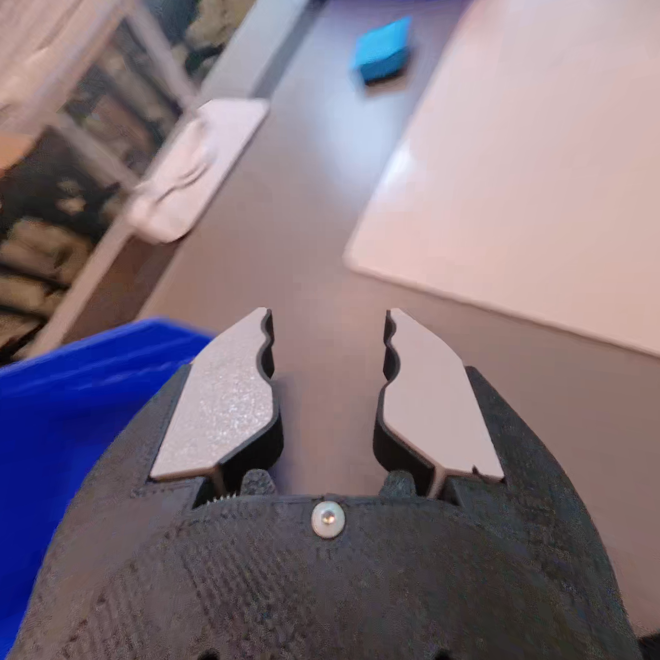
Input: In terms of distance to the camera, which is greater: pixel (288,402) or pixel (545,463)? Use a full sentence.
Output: Of pixel (288,402) and pixel (545,463), the more distant from the viewpoint is pixel (288,402).
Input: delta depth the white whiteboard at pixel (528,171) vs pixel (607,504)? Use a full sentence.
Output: The extra depth of the white whiteboard at pixel (528,171) over pixel (607,504) is 65 mm.
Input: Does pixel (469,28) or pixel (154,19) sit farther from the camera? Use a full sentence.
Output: Between pixel (469,28) and pixel (154,19), the object deeper in the scene is pixel (154,19).
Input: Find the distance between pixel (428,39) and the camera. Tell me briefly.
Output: The camera depth at pixel (428,39) is 285 mm.
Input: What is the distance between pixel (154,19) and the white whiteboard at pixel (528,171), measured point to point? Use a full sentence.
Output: The straight-line distance between pixel (154,19) and the white whiteboard at pixel (528,171) is 1890 mm.
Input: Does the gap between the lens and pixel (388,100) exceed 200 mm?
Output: yes
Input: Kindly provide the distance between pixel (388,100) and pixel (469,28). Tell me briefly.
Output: The distance separating pixel (388,100) and pixel (469,28) is roughly 95 mm.
